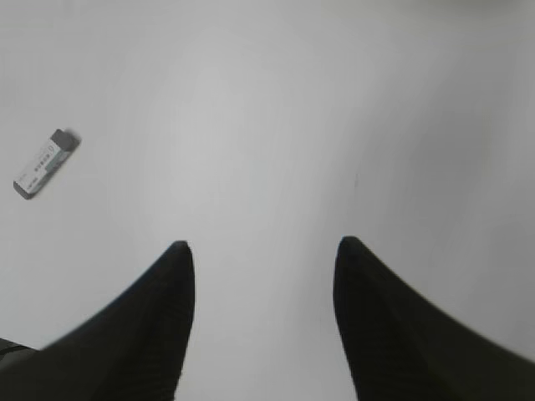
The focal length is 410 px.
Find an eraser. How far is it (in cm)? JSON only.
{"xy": [62, 144], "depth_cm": 30.4}
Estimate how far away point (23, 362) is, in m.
0.065
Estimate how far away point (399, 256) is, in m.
0.305
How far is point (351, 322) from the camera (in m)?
0.103
